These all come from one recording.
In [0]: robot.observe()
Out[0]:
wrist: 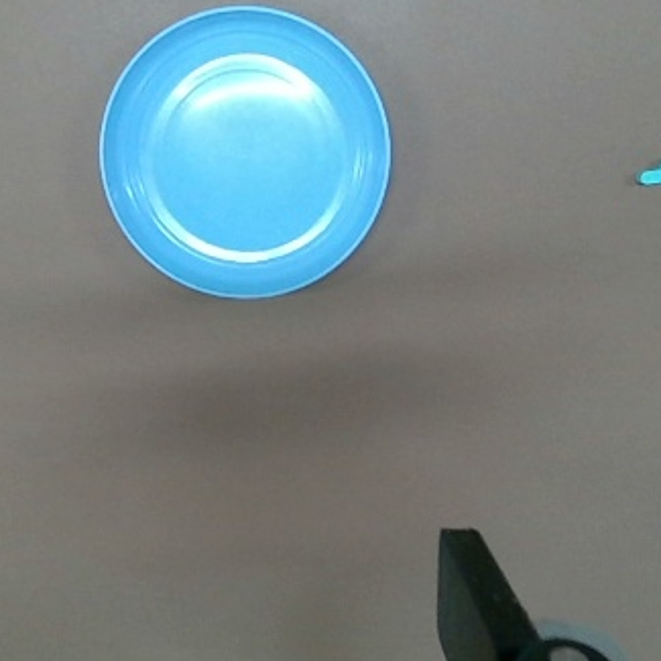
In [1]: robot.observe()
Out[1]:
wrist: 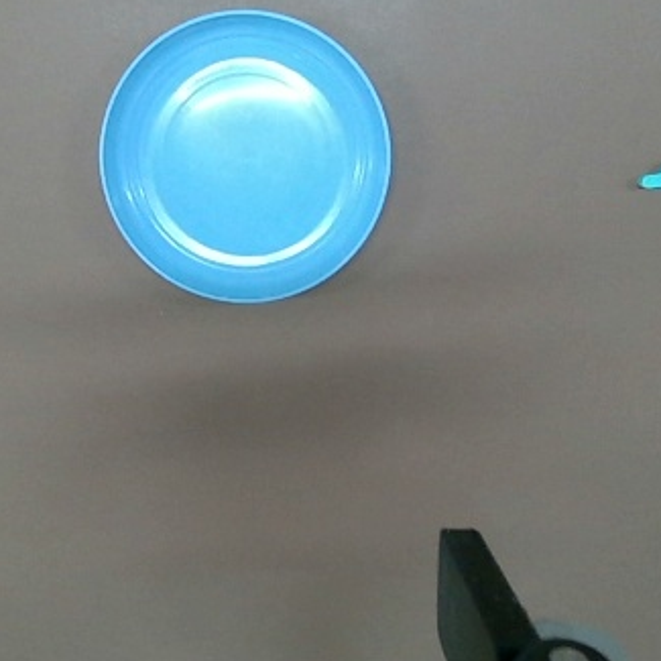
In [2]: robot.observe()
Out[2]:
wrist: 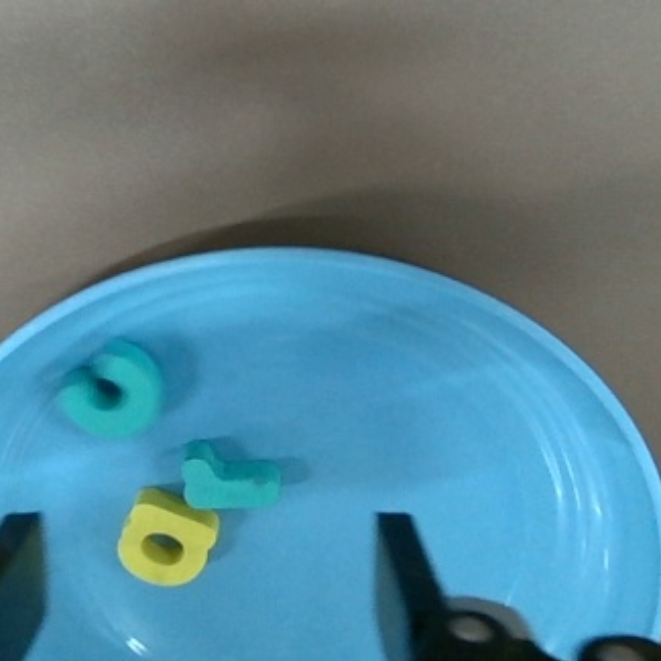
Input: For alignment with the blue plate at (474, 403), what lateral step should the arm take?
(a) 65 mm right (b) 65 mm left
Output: a
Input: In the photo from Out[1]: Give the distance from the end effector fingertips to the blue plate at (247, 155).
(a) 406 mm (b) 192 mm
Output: a
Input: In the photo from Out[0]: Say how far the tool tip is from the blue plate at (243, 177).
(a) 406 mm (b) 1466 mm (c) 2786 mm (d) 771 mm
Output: a
